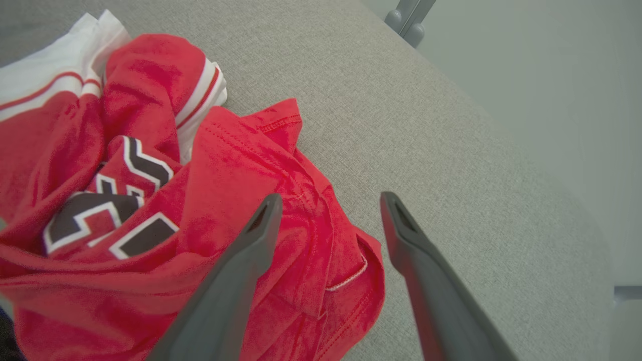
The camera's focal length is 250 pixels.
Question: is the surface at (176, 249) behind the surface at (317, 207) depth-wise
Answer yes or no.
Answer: no

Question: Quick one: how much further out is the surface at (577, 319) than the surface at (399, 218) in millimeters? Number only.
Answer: 162

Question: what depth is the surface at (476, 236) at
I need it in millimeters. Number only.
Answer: 245

